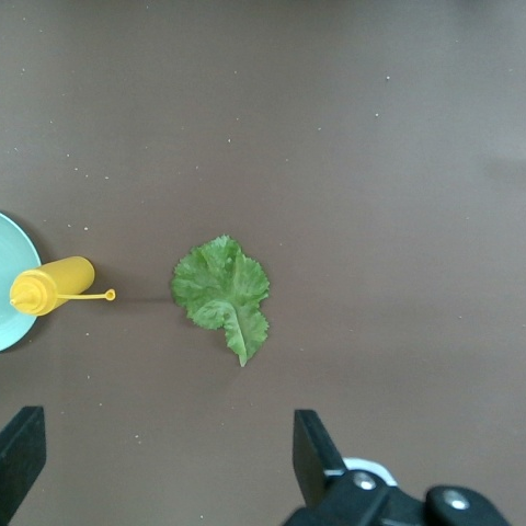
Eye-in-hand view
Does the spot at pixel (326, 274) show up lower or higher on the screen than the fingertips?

The spot at pixel (326, 274) is higher in the photo.

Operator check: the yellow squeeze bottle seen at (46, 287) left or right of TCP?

For the yellow squeeze bottle seen at (46, 287), it's left.

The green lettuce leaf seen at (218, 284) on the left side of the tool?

no

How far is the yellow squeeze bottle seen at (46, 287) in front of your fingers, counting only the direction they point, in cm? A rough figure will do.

Estimated 25 cm.

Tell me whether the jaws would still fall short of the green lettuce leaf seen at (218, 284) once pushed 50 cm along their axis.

no

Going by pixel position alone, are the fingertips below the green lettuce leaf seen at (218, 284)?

Yes.

